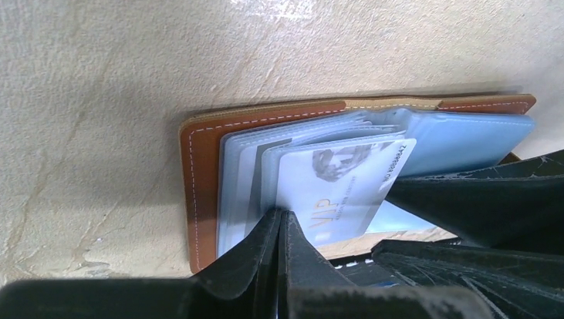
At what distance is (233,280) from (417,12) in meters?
0.095

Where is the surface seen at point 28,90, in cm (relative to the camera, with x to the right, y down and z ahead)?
(-6.2, -1.7, 8.3)

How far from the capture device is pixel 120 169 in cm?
11.2

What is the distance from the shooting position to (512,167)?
14.8cm

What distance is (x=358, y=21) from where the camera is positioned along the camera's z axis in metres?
0.098

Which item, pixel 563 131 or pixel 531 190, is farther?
pixel 563 131

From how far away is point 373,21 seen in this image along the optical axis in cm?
9.9

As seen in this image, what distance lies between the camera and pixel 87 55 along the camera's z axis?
0.081 meters

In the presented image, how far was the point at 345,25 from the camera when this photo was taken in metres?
0.098

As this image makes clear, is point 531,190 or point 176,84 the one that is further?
point 531,190

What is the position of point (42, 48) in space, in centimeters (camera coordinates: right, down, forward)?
(-5.4, -2.5, 7.7)

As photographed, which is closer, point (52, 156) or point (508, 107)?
point (52, 156)

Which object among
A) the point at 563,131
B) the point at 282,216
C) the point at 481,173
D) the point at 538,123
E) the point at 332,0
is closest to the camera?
the point at 332,0

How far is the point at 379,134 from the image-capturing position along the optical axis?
12.8 centimetres

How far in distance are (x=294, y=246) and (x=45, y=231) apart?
92 millimetres

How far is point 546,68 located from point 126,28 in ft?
0.577

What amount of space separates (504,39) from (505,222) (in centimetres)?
8.8

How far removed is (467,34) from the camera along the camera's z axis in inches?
4.57

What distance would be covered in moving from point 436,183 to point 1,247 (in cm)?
17.7

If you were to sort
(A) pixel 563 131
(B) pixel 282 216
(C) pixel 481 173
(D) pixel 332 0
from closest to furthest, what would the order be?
(D) pixel 332 0
(B) pixel 282 216
(C) pixel 481 173
(A) pixel 563 131

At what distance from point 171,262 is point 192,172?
75 millimetres

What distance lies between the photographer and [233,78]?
0.099m

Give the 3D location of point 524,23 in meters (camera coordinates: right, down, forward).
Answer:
(0.093, -0.052, 0.121)
